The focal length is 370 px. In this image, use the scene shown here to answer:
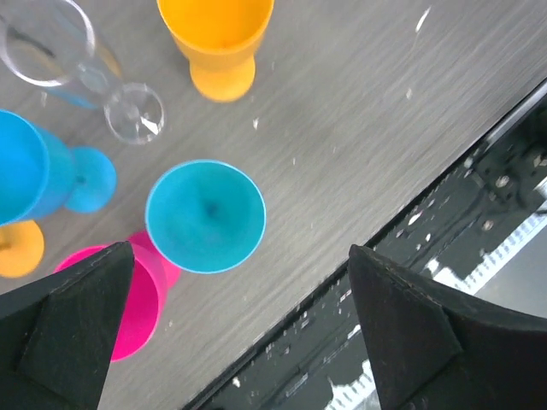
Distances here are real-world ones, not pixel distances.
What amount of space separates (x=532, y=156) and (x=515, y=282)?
0.15m

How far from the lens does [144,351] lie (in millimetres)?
418

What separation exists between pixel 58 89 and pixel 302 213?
0.29 m

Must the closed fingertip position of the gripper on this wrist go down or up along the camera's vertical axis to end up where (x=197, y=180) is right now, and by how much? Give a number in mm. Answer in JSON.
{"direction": "up", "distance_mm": 39}

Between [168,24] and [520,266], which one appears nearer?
[168,24]

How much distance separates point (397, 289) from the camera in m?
0.10

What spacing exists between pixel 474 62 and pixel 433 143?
4.29 inches

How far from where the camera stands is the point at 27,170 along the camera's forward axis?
1.070ft

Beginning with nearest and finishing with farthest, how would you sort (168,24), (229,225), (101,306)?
(101,306) < (168,24) < (229,225)

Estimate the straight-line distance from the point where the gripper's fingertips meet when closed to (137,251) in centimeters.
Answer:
15.6

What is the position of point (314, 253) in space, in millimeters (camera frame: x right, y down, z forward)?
(47, 57, 439)

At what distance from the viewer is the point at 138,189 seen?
412 mm

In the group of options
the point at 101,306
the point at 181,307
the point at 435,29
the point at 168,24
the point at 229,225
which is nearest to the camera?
the point at 101,306

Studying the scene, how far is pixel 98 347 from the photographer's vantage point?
0.11m

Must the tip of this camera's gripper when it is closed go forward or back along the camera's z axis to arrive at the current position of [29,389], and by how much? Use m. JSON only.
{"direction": "back", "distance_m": 0.074}

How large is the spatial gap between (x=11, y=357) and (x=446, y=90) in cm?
49.0

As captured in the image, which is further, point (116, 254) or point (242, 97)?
point (242, 97)

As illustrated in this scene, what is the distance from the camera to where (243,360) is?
438 millimetres

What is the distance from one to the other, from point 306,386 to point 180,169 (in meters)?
0.32

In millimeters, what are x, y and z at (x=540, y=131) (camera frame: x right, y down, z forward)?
(305, -84, 444)

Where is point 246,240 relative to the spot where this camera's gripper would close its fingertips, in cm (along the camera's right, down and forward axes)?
(-0.7, 0.9, 14.3)

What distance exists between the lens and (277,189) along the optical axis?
431 millimetres

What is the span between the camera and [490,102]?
46.0cm

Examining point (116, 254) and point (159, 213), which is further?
point (159, 213)

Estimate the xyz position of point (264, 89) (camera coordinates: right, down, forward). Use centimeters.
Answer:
(-1.1, -13.3, 42.6)

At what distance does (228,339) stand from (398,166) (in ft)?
0.94

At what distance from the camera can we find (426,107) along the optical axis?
17.73 inches
